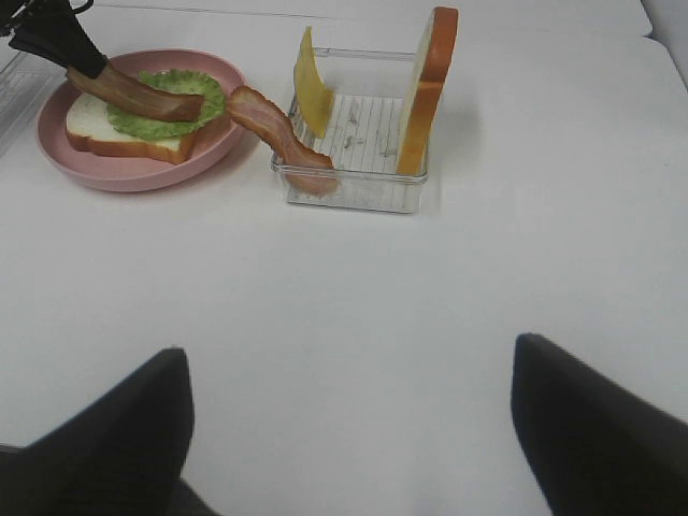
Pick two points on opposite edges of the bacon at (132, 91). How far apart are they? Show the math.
Physical span ≈ 3.0 cm
Edges: (126, 110), (137, 80)
Span in pixels = √((137 - 126)² + (110 - 80)²) = 32 px
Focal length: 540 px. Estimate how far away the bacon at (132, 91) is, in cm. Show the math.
Distance from the camera = focal length · physical span / span in pixels = 540 · 3.0 / 32 = 50.6 cm
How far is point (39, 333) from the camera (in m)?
0.406
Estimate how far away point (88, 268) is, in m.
0.444
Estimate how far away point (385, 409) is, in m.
0.363
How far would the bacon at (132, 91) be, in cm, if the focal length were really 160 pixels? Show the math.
Distance from the camera = focal length · physical span / span in pixels = 160 · 3.0 / 32 = 15.0 cm
